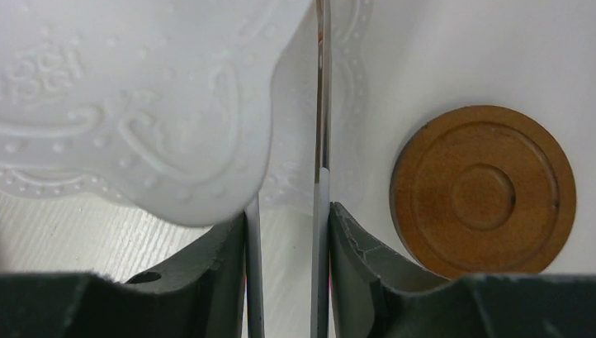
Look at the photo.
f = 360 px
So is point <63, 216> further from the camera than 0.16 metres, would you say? yes
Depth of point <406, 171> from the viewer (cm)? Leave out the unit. 21.0
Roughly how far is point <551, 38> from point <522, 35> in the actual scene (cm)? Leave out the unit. 1.9
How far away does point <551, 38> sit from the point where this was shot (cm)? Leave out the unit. 22.3
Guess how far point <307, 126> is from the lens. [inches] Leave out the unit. 8.3
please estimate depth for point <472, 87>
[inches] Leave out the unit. 8.6
